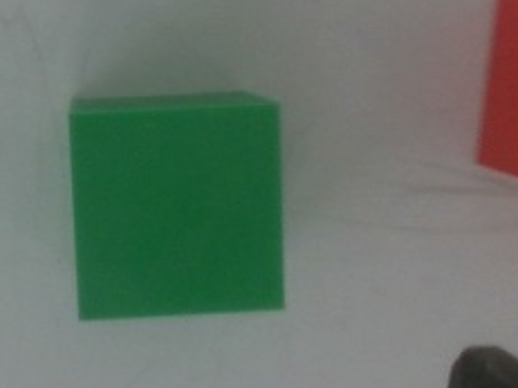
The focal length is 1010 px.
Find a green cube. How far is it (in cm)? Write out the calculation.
Location: (173, 153)
Endpoints: (173, 97), (183, 312)
Size in pixels = sqrt((183 - 173)^2 + (312 - 97)^2) = 215 px
True size ≈ 5.0 cm
Depth = focal length * true size / size in pixels = 1010 * 5.0 / 215 = 23.5 cm
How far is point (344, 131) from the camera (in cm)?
27.9
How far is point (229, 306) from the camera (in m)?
0.23
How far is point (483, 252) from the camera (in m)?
0.28
